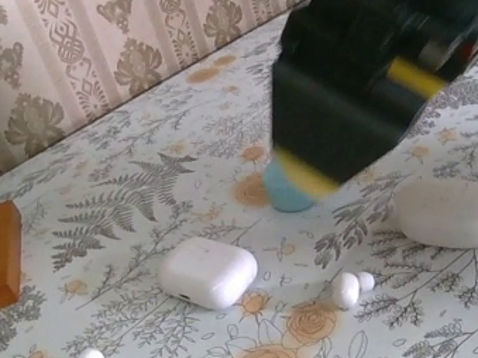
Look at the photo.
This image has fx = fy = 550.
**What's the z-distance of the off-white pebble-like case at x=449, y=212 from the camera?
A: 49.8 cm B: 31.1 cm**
B: 31.1 cm

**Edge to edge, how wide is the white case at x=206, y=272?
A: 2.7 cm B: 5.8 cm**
B: 5.8 cm

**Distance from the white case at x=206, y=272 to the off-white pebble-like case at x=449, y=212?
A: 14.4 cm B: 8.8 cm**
A: 14.4 cm

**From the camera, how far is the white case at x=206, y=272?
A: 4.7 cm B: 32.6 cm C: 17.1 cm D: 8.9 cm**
B: 32.6 cm

